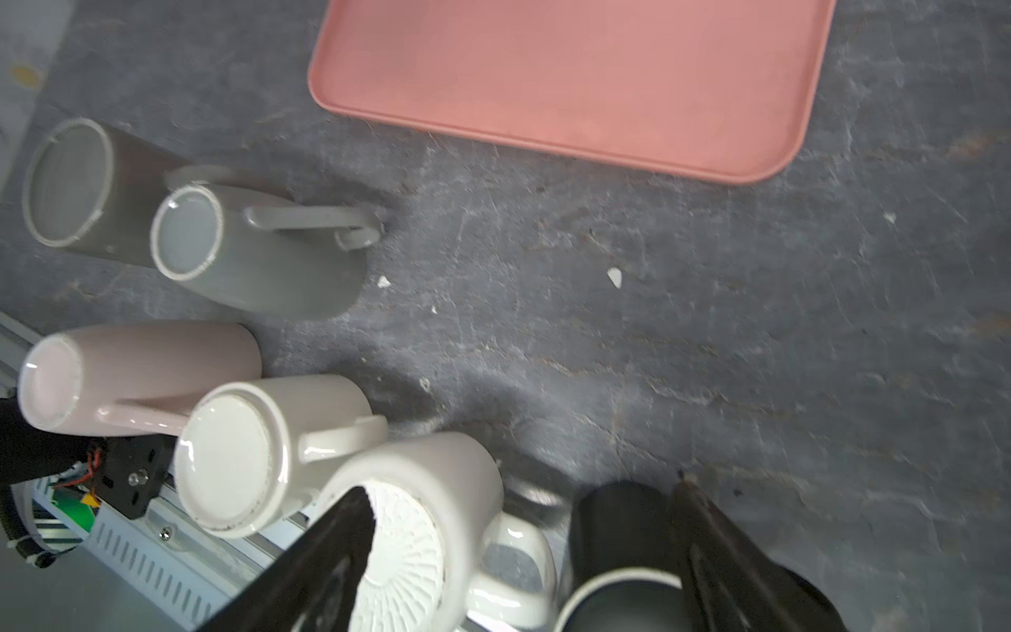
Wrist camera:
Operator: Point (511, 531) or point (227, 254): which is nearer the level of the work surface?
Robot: point (511, 531)
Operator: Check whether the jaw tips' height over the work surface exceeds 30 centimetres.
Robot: no
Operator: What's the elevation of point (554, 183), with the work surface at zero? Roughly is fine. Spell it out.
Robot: zero centimetres
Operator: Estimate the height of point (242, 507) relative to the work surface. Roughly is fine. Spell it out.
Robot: eight centimetres
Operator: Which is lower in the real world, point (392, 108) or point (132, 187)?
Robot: point (392, 108)
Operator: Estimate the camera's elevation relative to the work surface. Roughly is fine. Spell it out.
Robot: twenty-five centimetres
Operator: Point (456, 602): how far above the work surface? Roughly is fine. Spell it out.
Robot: eight centimetres
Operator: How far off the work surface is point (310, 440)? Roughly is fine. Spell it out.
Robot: seven centimetres
